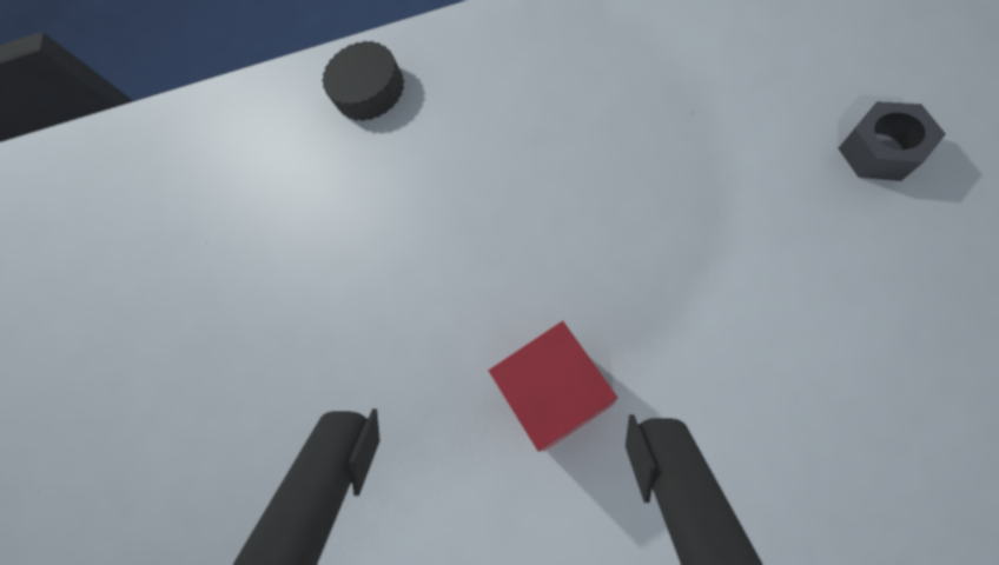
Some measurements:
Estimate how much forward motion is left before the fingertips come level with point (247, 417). 10.8 centimetres
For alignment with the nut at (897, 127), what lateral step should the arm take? Right by 19.1 centimetres
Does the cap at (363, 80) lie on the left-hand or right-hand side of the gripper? Left
